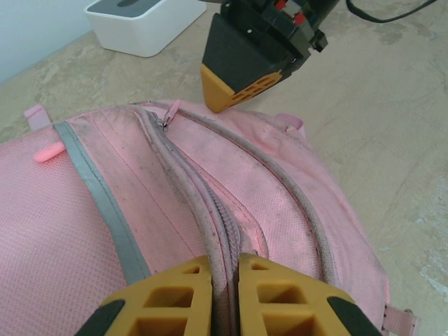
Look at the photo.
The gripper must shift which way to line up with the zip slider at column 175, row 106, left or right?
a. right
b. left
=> b
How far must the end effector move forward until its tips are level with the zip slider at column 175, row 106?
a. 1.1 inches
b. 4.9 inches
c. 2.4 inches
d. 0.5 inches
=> b
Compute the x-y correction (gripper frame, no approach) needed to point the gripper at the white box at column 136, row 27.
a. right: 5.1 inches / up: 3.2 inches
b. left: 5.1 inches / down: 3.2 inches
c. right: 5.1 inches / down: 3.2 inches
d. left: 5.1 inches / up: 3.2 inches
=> d
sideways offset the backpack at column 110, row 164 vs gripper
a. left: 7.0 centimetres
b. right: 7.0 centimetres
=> a
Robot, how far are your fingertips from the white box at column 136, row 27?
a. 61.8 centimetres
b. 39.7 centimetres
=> b
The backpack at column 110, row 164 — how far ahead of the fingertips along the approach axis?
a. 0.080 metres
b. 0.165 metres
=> a
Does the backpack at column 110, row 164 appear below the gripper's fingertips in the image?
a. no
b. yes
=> a
